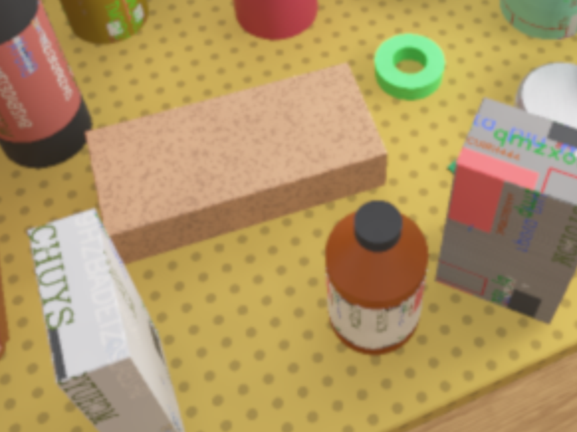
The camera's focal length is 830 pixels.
How far away does the spot at (12, 60) sit from the point where this was shot?
A: 48.6 inches
B: 23.8 inches

B

need distance the spot at (165, 167) to the spot at (135, 34)
A: 13.1 inches
B: 7.6 inches

B

Give me the depth of the spot at (546, 131).
A: 34.9 inches
B: 19.8 inches
C: 11.2 inches

B

From where this photo was taken, how far away is the spot at (165, 167)?
A: 25.6 inches
B: 55.2 inches

A

Estimate the camera's range to the spot at (272, 127).
A: 26.1 inches
B: 15.4 inches

A

At what distance from the camera does the spot at (318, 246) appear?
A: 59.7 inches
B: 39.5 inches
C: 26.2 inches

C

